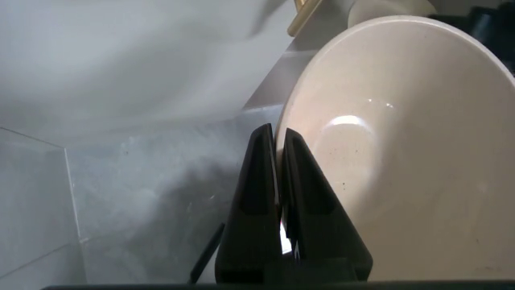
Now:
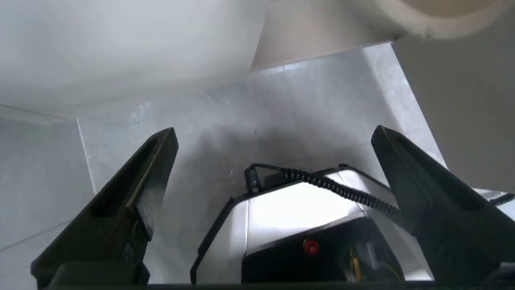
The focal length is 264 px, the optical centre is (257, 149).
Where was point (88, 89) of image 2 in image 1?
[100, 122]
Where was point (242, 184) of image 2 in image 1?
[224, 213]
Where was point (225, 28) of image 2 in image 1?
[236, 80]
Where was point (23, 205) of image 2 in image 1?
[18, 233]
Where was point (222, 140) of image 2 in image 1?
[207, 171]
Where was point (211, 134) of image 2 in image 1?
[197, 165]
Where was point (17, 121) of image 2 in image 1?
[17, 148]
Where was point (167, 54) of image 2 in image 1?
[183, 96]
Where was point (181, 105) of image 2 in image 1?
[170, 138]
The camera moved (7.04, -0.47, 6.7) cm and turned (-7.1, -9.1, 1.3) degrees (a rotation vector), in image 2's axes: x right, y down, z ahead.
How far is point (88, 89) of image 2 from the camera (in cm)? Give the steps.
In image 1: (100, 122)
Lens distortion: small
Without the rotation = (100, 122) rotated by (7.1, 9.1, -1.3) degrees = (149, 95)
Parallax in x = 149 - 88 = 61 px
Pixels from centre = 149 - 257 = -108 px
Depth = (focal length * move right - pixels from centre * move ahead) / parallax = (264 * 7.04 - (-108) * 6.7) / 61 = (1858.56 - (-723.6)) / 61 = 2582.16 / 61 = 42.3 cm
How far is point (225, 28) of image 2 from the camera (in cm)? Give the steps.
In image 1: (236, 80)
Lens distortion: small
Without the rotation = (236, 80) rotated by (7.1, 9.1, -1.3) degrees = (276, 44)
Parallax in x = 276 - 225 = 51 px
Pixels from centre = 276 - 257 = 19 px
Depth = (focal length * move right - pixels from centre * move ahead) / parallax = (264 * 7.04 - 19 * 6.7) / 51 = (1858.56 - 127.3) / 51 = 1731.26 / 51 = 33.9 cm
